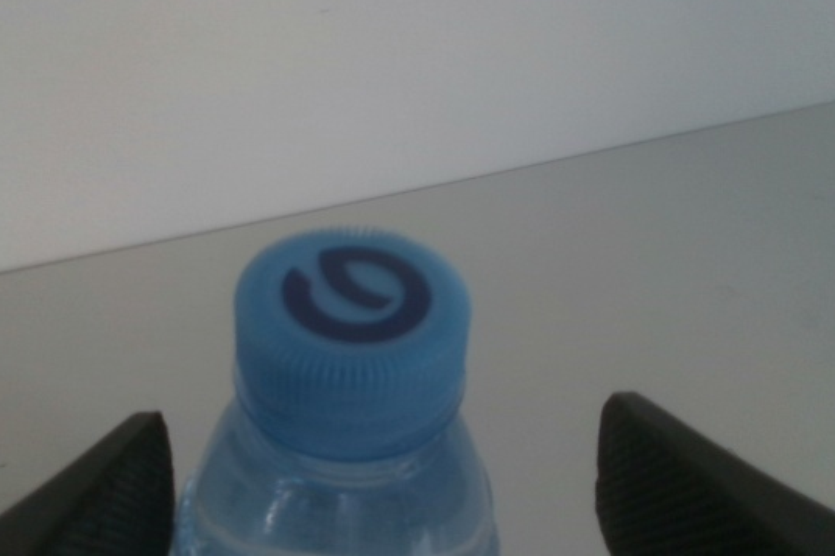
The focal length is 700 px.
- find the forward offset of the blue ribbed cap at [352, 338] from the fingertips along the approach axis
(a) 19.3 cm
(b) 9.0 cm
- a
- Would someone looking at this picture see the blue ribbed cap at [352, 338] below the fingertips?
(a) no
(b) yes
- a
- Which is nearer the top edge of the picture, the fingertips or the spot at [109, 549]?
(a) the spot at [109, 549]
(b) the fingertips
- b
